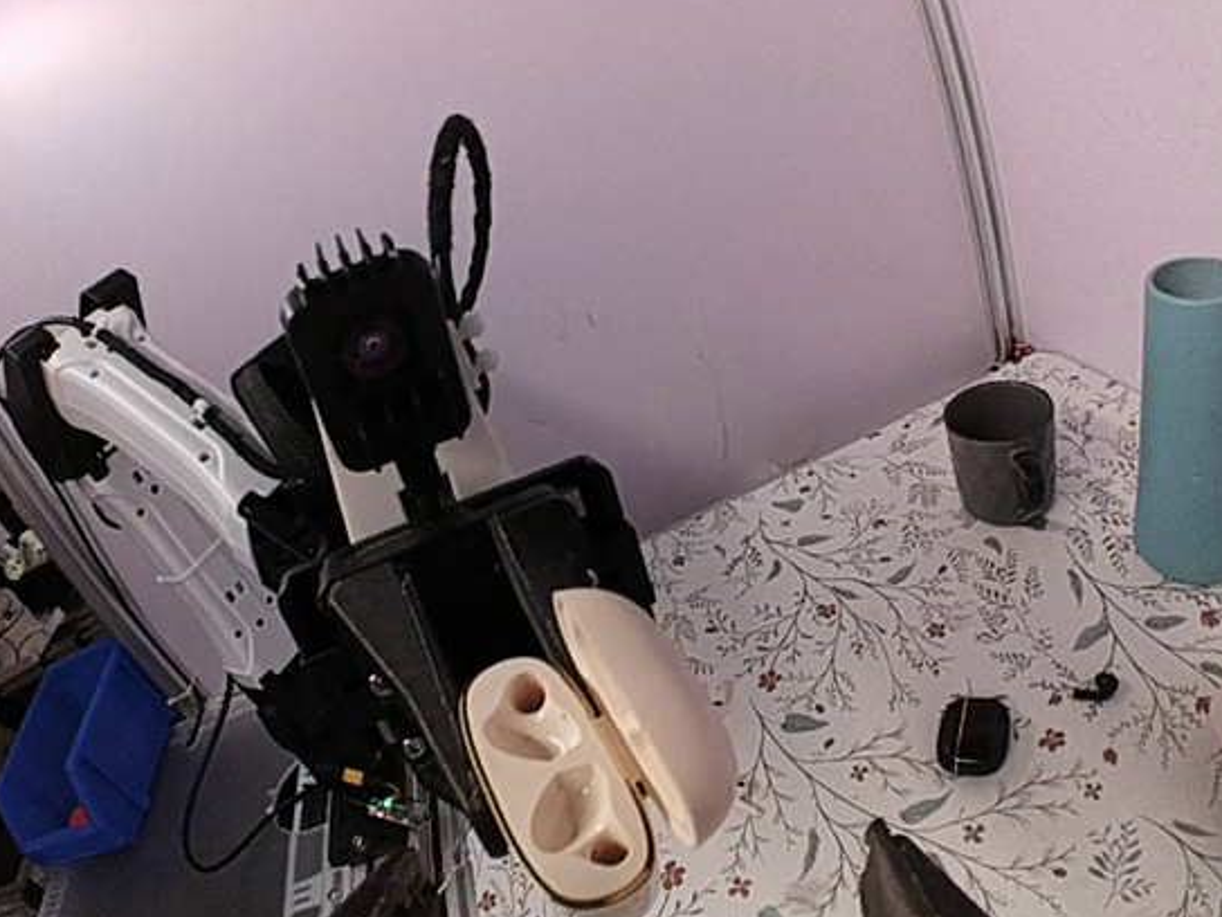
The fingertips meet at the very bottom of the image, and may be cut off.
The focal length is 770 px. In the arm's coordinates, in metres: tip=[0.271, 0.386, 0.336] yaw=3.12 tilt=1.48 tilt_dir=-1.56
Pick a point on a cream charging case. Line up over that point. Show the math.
Cream charging case: pixel (573, 763)
Going straight down, the gripper lands: below the picture
Offset right in the picture ≈ -0.015 m
Offset up in the picture ≈ 0.030 m
Picture right, in the arm's axes = (cos(yaw), sin(yaw)) = (cos(3.12), sin(3.12)) = (-1.000, 0.022)
Picture up, in the arm's axes = (-sin(yaw), cos(yaw)) = (-0.022, -1.000)
Move = offset right · picture right + offset up · picture up = -0.015 · (-1.000, 0.022) + 0.030 · (-0.022, -1.000) = (0.014, -0.030) m
Target = tip + move = (0.271, 0.386) + (0.014, -0.030) = (0.285, 0.356) m
Length of the move = √(0.014² + (-0.030)²) = 0.033 m
Lined up to begin with (within 0.02 m)? 0.033 ≥ 0.02, so no
